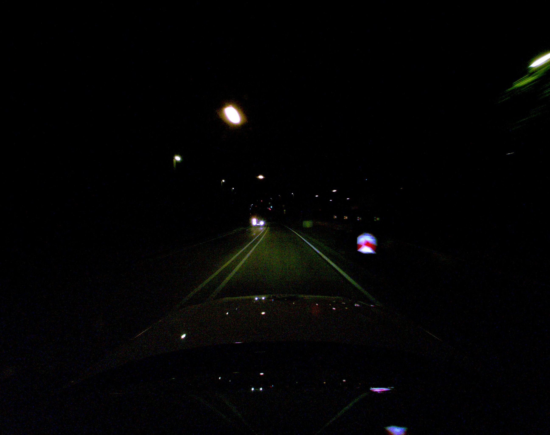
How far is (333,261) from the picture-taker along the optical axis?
280 inches

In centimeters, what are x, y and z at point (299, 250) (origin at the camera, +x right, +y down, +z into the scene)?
(96, 157, 946)

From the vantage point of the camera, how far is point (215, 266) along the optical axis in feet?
22.1

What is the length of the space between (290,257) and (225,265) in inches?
96.2

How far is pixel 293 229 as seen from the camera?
85.5 feet

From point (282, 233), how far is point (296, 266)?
531 inches

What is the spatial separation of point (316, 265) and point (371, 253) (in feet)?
6.14

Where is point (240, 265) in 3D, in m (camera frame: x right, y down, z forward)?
(-1.27, 1.60, 6.76)

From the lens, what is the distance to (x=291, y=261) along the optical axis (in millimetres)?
7311

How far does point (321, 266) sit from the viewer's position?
6.46 m

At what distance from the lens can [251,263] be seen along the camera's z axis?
7.01 metres

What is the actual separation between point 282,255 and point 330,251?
6.66ft

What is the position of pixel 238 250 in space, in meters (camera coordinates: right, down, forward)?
(-1.93, 1.62, 9.73)

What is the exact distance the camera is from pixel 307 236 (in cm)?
1576

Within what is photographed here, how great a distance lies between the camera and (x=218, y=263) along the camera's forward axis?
706cm

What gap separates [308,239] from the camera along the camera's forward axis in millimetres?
14529

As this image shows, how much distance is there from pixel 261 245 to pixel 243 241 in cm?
267
